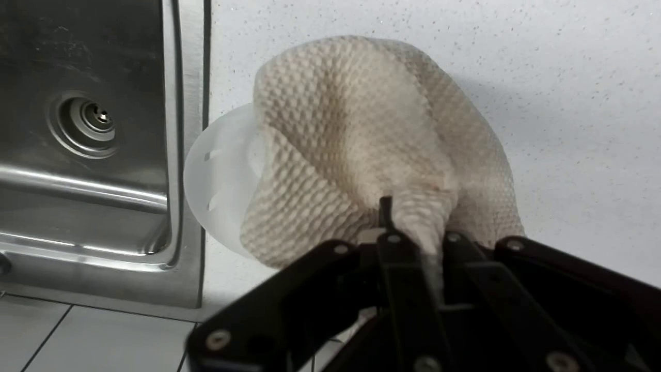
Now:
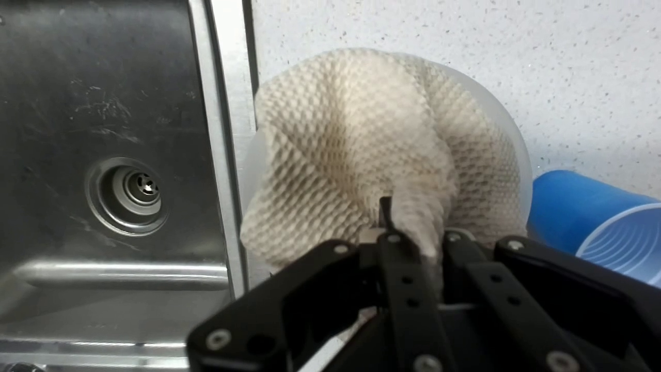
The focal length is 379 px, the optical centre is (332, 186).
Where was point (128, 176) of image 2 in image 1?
[85, 105]
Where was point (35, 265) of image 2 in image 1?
out of view
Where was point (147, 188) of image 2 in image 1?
[102, 117]
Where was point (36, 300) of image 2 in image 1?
out of view
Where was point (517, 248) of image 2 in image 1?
on the gripper
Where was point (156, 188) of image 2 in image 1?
[110, 119]
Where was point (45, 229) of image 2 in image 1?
[4, 137]
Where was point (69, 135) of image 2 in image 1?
[35, 63]
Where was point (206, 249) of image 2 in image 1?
[150, 179]
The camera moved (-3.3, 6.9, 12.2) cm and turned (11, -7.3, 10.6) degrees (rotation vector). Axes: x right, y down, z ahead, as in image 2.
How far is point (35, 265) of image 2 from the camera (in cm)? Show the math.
Match in image 1: out of view, so can't triangulate
Estimated depth ≈ 50.4 cm
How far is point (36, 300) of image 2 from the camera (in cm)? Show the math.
Match in image 1: out of view, so can't triangulate
Estimated depth ≈ 47.6 cm
